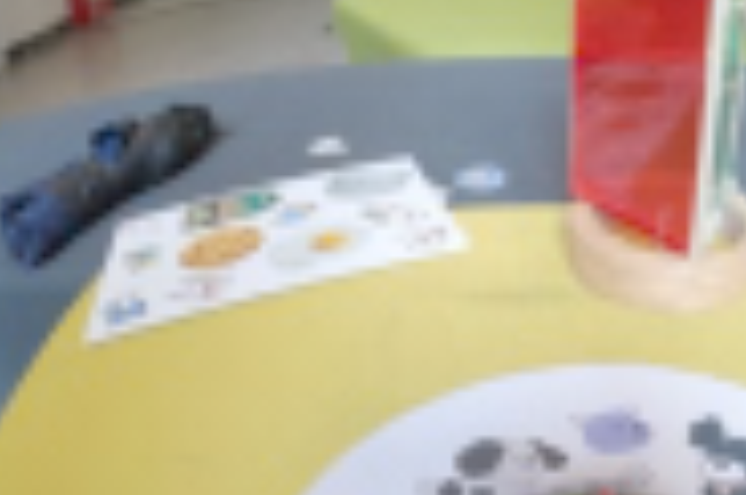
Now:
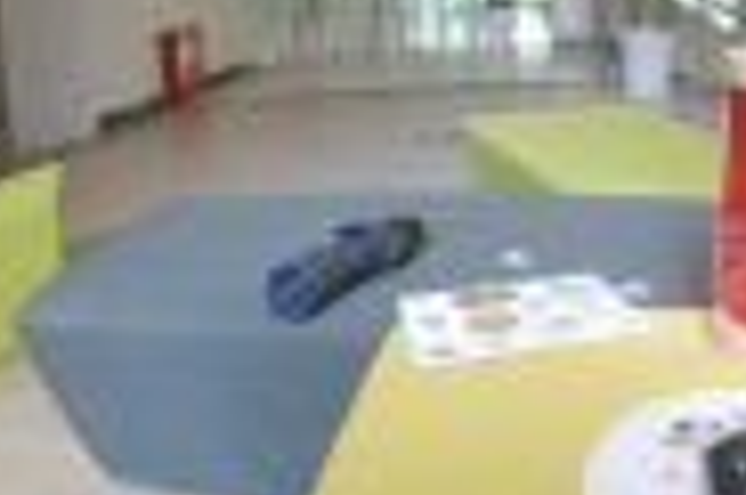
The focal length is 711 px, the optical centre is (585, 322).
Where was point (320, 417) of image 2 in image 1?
hidden
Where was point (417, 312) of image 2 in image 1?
[130, 244]
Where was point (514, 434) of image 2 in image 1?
[172, 472]
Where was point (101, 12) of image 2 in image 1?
out of view
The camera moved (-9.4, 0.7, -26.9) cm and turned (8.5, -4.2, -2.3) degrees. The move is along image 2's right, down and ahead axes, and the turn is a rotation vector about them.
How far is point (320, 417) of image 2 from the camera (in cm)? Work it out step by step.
Match in image 1: hidden, so can't triangulate
Estimated depth ≈ 82.7 cm
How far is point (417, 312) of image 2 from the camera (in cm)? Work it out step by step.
Match in image 1: (130, 244)
Lens distortion: too large to triangulate
Estimated depth ≈ 66.7 cm
